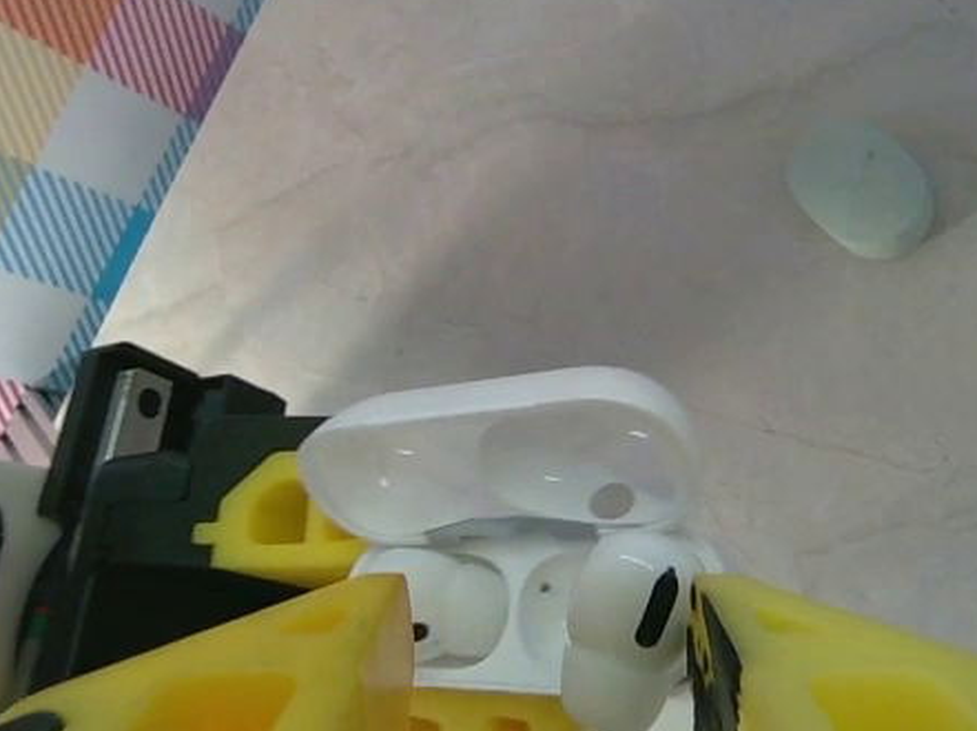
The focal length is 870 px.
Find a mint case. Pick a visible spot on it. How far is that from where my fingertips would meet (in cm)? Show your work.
Where the fingertips would meet: at (548, 619), depth ≈ 9.3 cm
Mint case: at (860, 189), depth ≈ 32.5 cm
Forward = object depth - fingertip depth = 32.5 - 9.3 = 23.2 cm
Right of the fingertips ≈ 12.1 cm
Down from the fingertips ≈ -7.3 cm
Total distance = √(forward² + right² + down²) = √(23.2² + 12.1² + (-7.3)²) = 27.2 cm
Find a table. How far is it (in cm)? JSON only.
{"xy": [612, 47], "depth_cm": 45.6}
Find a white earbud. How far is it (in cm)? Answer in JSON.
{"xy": [623, 632], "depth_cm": 10.0}
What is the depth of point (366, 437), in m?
0.117
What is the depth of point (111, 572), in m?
0.143
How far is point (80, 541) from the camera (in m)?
0.146
